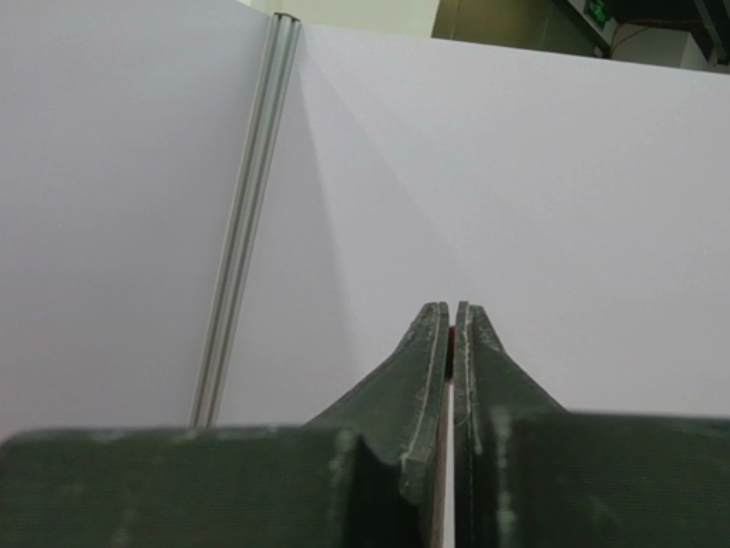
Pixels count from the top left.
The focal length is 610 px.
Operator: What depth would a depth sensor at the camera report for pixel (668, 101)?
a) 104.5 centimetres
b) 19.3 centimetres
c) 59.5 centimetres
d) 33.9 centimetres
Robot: c
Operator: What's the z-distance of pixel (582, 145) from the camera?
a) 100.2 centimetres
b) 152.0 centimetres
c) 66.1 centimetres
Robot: c
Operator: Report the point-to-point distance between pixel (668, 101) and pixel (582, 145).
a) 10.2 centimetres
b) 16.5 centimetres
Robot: a
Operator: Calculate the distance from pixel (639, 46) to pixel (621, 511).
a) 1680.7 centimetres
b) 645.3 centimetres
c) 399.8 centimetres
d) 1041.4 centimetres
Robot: c
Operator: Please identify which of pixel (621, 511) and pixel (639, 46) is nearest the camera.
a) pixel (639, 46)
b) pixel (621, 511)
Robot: b
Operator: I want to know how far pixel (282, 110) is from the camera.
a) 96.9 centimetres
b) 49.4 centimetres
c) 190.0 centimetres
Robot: a
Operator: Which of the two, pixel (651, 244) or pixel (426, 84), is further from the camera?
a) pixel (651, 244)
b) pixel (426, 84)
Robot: b
